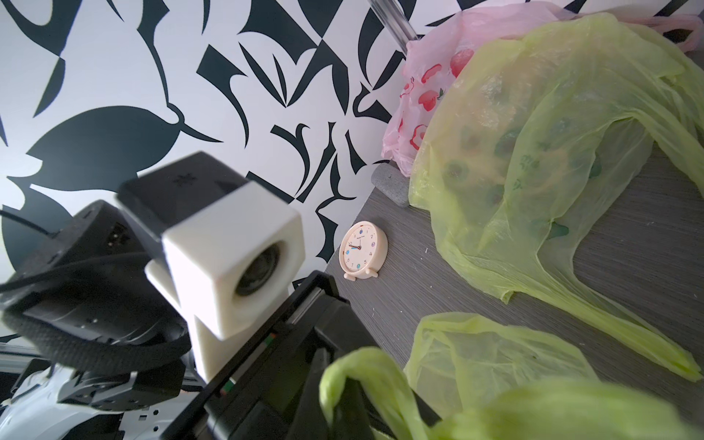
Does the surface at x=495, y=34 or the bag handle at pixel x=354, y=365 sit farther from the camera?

the surface at x=495, y=34

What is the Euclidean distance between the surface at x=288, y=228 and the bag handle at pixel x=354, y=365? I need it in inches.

~1.9 in

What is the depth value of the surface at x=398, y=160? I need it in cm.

~57.5 cm

